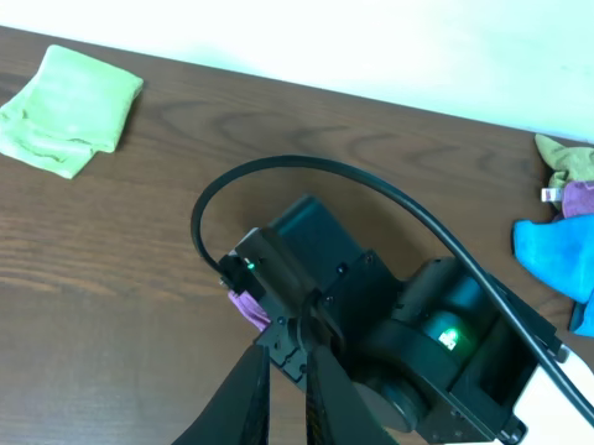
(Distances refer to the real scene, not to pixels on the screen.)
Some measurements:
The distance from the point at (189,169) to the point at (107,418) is 30.5 cm.
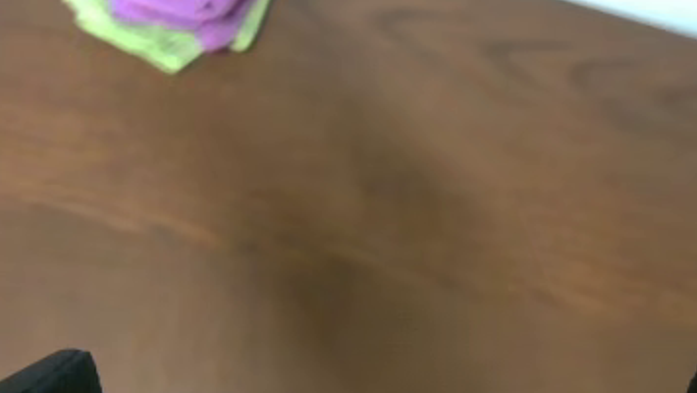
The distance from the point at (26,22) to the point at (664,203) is 58.3 cm.
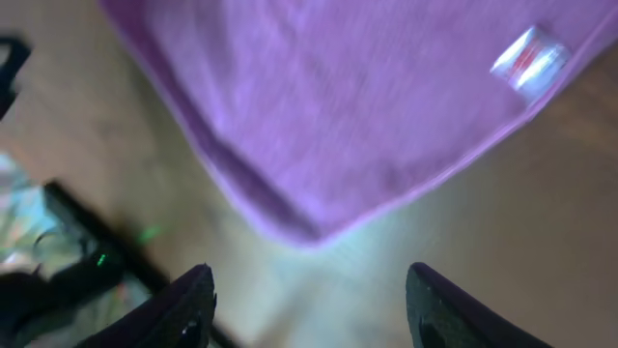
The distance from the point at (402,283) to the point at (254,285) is 16.9 cm.
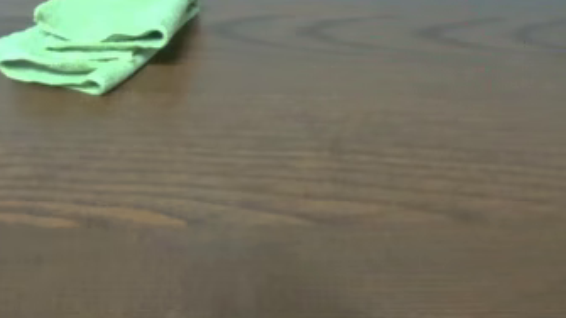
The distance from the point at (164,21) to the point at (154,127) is 10.6 cm.
